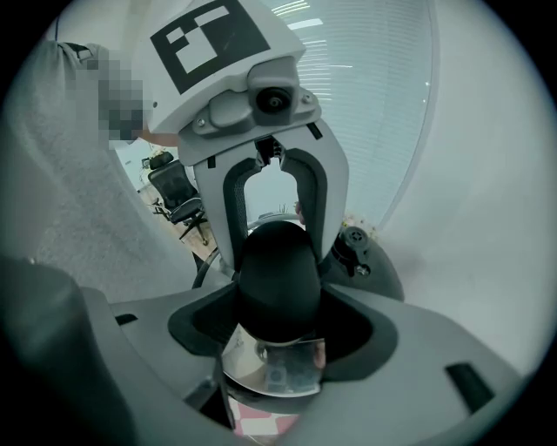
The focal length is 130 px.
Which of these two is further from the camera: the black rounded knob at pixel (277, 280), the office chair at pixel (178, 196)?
The office chair.
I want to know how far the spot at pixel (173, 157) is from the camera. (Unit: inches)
64.2 in.
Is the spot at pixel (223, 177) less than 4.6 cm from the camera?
No.
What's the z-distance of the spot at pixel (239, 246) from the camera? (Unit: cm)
10.3 cm.
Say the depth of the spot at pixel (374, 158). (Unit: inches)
16.5 in.
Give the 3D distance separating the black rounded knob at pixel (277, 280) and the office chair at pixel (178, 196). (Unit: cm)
206.0 cm.
